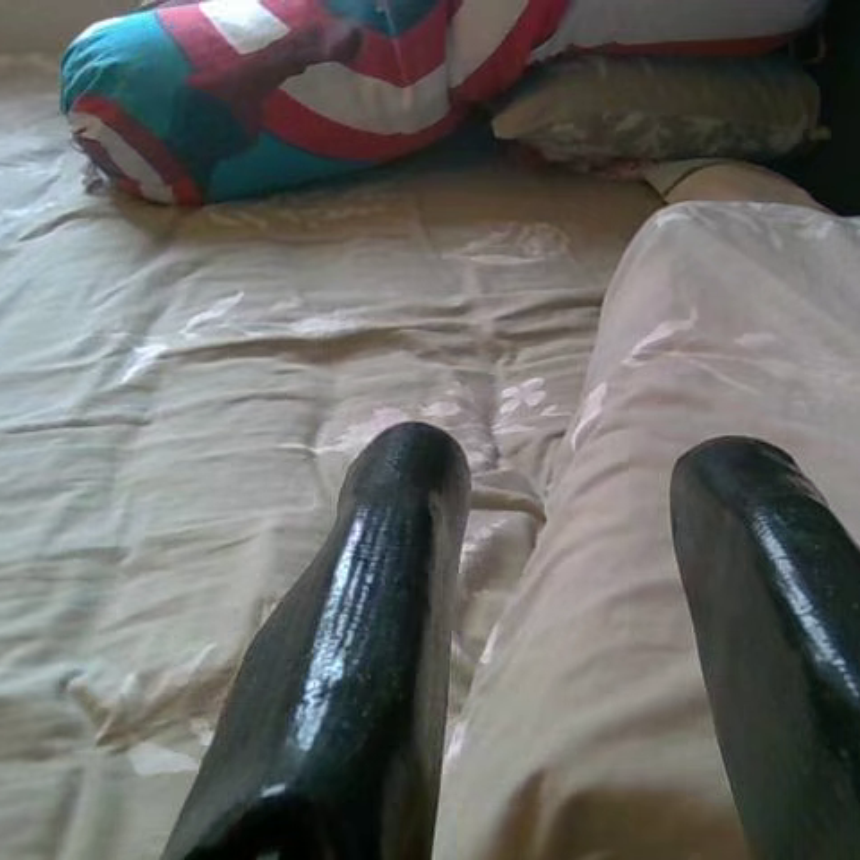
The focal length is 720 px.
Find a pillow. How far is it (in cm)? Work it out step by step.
Pixel: (583, 108)
Endpoints: (655, 58), (655, 160)
Apparent size = 160 - 58 = 102 px
Physical size ≈ 10.9 cm
Depth = focal length * physical size / apparent size = 720 * 10.9 / 102 = 76.9 cm
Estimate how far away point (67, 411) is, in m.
0.543
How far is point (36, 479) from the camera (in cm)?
49.0
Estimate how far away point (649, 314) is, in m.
0.518
